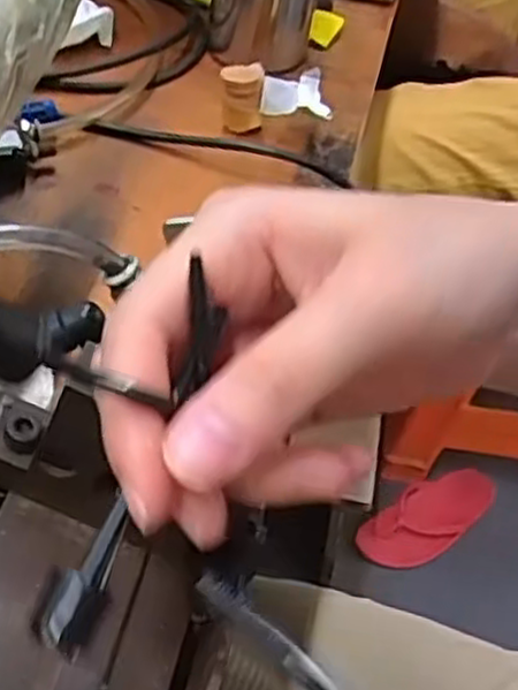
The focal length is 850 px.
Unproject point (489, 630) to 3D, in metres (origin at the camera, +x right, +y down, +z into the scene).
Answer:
(0.328, 0.412, 1.242)

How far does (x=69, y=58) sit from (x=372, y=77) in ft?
0.684

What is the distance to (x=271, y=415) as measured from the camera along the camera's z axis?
7.06 inches

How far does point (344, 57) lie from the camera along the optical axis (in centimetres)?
63.6

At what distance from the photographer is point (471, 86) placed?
780 mm

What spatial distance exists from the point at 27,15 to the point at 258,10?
31.7 centimetres

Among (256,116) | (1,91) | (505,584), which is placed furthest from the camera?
(505,584)

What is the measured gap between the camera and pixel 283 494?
0.655 ft

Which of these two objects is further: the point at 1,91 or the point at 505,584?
the point at 505,584

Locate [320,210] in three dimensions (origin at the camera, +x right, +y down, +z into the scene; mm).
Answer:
(14, -32, 210)

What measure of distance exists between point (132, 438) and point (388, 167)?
59.8 cm

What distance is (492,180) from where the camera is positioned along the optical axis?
2.542 feet

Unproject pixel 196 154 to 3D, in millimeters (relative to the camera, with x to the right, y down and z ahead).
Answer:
(-39, -113, 522)

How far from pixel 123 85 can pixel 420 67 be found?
63.3cm

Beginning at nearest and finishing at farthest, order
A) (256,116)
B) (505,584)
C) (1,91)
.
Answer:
1. (1,91)
2. (256,116)
3. (505,584)

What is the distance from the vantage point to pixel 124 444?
0.176 meters

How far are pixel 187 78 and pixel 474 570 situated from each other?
2.879 feet

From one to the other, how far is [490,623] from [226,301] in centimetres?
116.6

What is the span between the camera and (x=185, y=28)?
61.3cm

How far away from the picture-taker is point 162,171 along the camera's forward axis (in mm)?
515

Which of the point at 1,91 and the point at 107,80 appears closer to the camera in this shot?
the point at 1,91

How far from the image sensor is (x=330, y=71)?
61.4 centimetres
